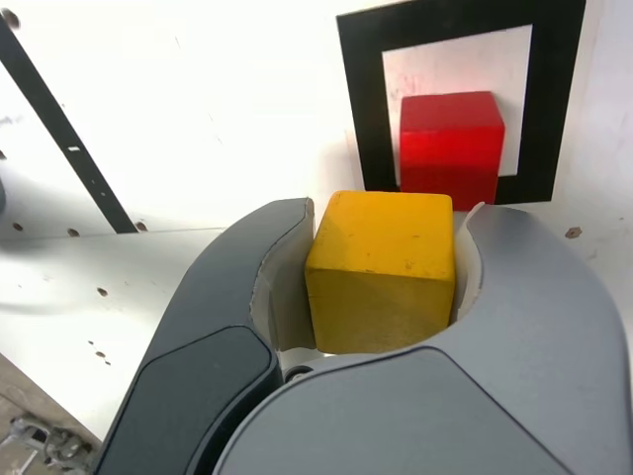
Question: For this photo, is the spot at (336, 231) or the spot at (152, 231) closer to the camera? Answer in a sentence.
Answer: Of the spot at (152, 231) and the spot at (336, 231), the one nearer the lens is the spot at (336, 231).

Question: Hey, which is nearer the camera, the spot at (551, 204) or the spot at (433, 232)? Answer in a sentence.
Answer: Between the spot at (551, 204) and the spot at (433, 232), the one more in the foreground is the spot at (433, 232).

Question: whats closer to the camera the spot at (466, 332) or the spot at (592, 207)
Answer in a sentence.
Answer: The nearer to the camera, of the spot at (466, 332) and the spot at (592, 207), is the spot at (466, 332).

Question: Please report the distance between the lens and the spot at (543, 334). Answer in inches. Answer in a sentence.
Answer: The camera is separated from the spot at (543, 334) by 2.4 in.

